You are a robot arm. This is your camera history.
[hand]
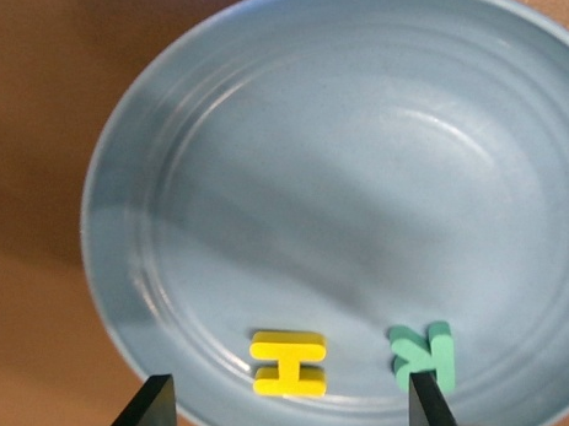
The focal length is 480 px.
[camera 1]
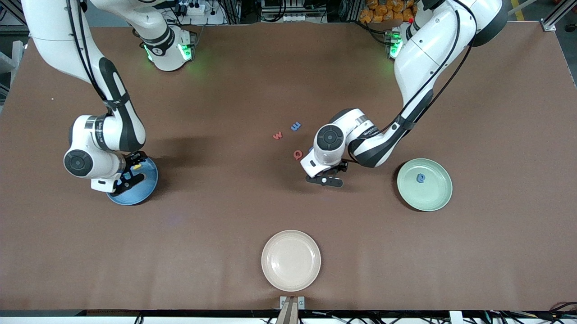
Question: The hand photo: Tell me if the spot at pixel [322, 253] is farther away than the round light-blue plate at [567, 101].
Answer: Yes.

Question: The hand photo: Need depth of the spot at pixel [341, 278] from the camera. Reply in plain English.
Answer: Its depth is about 182 millimeters.

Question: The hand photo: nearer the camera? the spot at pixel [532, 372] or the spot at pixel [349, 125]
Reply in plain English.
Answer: The spot at pixel [349, 125] is nearer.

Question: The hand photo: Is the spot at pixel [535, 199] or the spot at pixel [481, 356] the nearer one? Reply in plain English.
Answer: The spot at pixel [535, 199] is nearer the lens.

